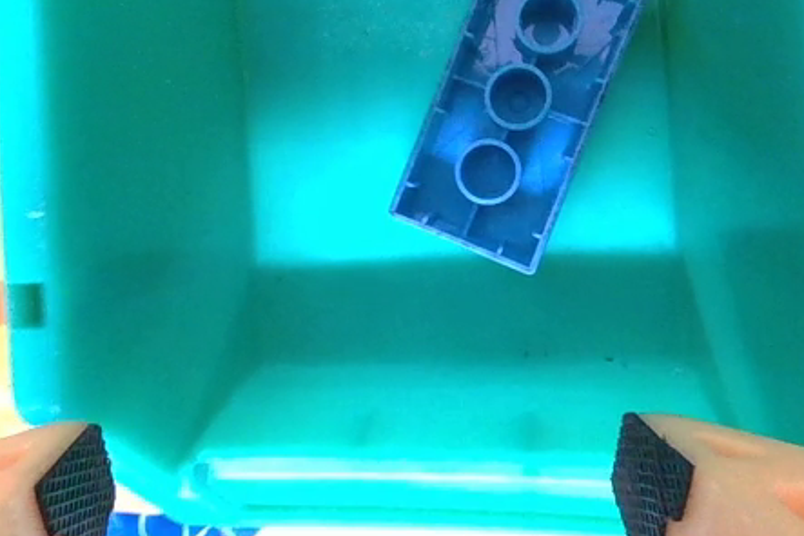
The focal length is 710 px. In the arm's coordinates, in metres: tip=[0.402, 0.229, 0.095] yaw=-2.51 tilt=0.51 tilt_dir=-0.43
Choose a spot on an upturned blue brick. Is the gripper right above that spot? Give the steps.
Upturned blue brick: pixel (521, 119)
Where the gripper would land: (444, 331)
Gap right in the image ≈ 0.020 m
Gap up in the image ≈ 0.049 m
Image right, in the arm's axes = (cos(yaw), sin(yaw)) = (cos(-2.51), sin(-2.51)) = (-0.807, -0.590)
Image up, in the arm's axes = (-sin(yaw), cos(yaw)) = (0.590, -0.807)
Move = gap right × image right + gap up × image up = 0.020 × (-0.807, -0.590) + 0.049 × (0.590, -0.807) = (0.013, -0.051) m
New position = tip + move = (0.402, 0.229) + (0.013, -0.051) = (0.415, 0.178) m
Distance to move = √(0.013² + (-0.051)²) = 0.053 m
Lined up (within 0.02 m)? 0.053 ≥ 0.02, so no
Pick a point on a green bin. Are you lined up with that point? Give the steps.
Green bin: pixel (115, 109)
Where the gripper would land: (444, 331)
Gap right in the image ≈ -0.051 m
Gap up in the image ≈ 0.050 m
Image right, in the arm's axes = (cos(yaw), sin(yaw)) = (cos(-2.51), sin(-2.51)) = (-0.807, -0.590)
Image up, in the arm's axes = (-sin(yaw), cos(yaw)) = (0.590, -0.807)
Move = gap right × image right + gap up × image up = -0.051 × (-0.807, -0.590) + 0.050 × (0.590, -0.807) = (0.071, -0.010) m
New position = tip + move = (0.402, 0.229) + (0.071, -0.010) = (0.473, 0.219) m
Distance to move = √(0.071² + (-0.010)²) = 0.072 m
Lined up (within 0.02 m)? 0.072 ≥ 0.02, so no
